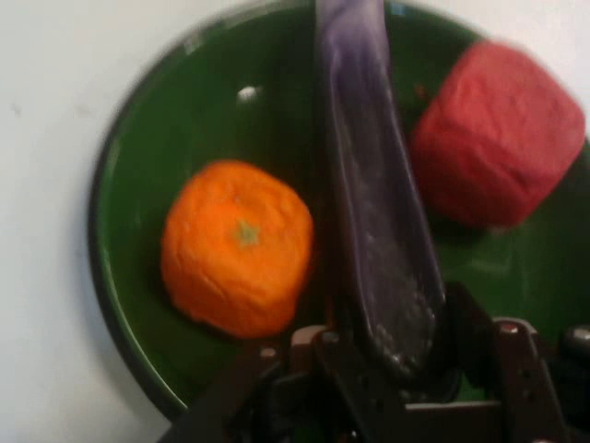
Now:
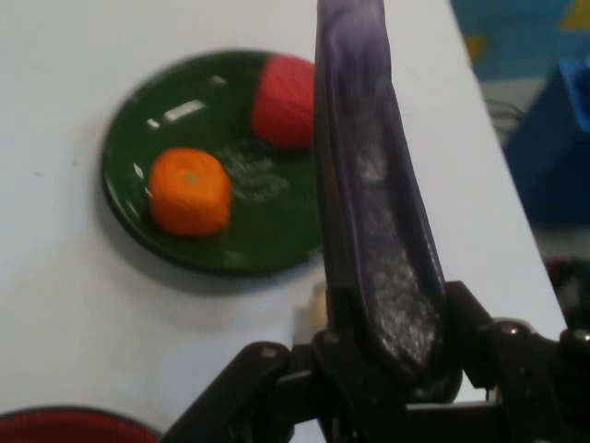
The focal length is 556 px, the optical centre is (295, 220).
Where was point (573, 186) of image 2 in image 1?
out of view
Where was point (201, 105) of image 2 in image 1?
hidden
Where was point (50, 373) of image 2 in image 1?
out of view
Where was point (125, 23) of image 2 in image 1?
out of view
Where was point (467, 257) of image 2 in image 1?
out of view
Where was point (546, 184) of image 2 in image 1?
out of view
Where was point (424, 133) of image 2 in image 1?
out of view
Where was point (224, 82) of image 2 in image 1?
hidden
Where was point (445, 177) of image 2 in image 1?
out of view
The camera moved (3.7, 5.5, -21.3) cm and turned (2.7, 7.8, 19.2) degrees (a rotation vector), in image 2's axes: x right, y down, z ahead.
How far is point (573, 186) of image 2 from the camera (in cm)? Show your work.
Same point in image 1: out of view, so can't triangulate
Estimated depth ≈ 126.2 cm
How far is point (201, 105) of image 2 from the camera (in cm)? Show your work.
Same point in image 1: hidden, so can't triangulate
Estimated depth ≈ 49.3 cm
